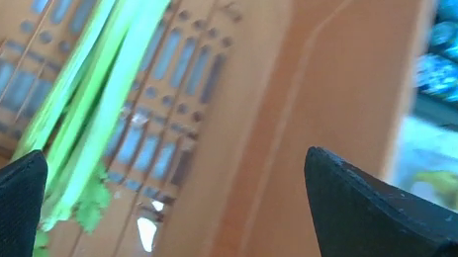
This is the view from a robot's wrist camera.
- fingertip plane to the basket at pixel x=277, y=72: 20.2 centimeters
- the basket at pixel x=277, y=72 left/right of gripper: right
